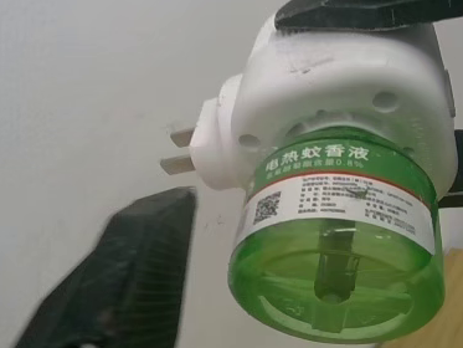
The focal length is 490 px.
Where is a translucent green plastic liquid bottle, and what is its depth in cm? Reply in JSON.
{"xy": [338, 254], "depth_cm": 8.5}
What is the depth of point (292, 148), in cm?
9.7
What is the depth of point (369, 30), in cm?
10.1
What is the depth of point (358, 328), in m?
0.102
